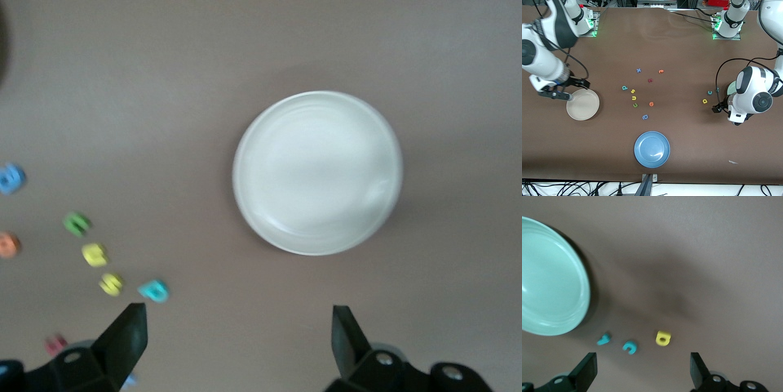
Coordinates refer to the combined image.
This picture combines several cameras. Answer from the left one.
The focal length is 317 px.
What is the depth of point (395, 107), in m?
0.38
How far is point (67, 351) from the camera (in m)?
0.11
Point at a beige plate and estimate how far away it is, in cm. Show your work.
Position in the image: (317, 172)
Edge pixels: (317, 91), (317, 255)
Apparent span = 255 - 91 = 164 px
Real span ≈ 20.1 cm
Distance from the camera = focal length · real span / apparent span = 317 · 20.1 / 164 = 38.9 cm
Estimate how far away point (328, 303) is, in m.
0.44
